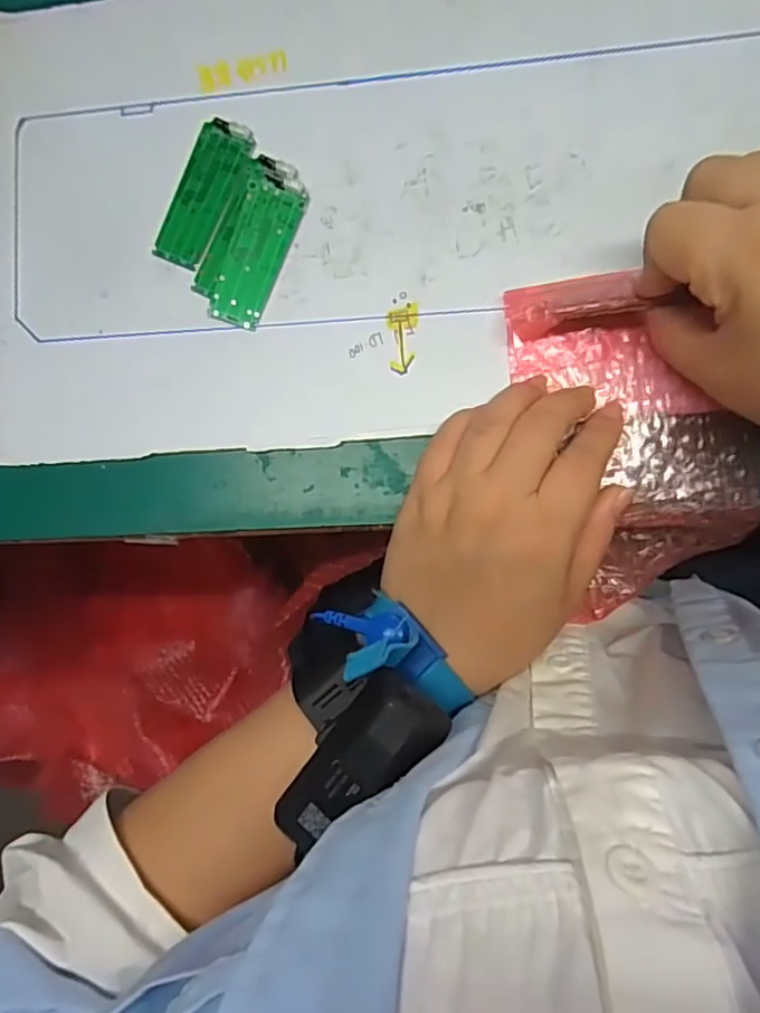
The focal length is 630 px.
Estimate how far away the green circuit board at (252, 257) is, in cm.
30.3
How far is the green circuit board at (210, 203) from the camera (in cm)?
30.8
